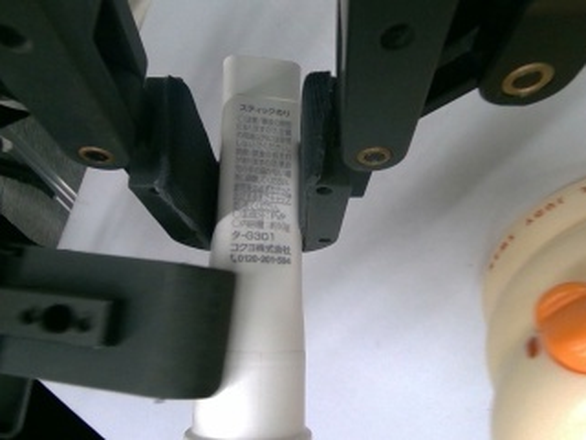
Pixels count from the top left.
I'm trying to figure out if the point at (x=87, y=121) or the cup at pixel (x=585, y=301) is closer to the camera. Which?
point at (x=87, y=121)
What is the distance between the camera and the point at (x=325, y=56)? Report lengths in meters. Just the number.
0.169
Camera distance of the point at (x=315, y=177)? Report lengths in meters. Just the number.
0.079
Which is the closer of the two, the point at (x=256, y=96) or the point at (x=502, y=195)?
point at (x=256, y=96)
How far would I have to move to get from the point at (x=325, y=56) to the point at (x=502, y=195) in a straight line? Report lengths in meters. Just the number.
0.094
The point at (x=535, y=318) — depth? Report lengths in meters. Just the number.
0.098
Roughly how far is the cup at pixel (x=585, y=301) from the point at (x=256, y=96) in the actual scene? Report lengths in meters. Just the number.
0.091
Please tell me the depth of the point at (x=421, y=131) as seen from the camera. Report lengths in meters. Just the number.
0.166
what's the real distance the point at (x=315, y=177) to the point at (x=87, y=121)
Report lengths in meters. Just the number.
0.042
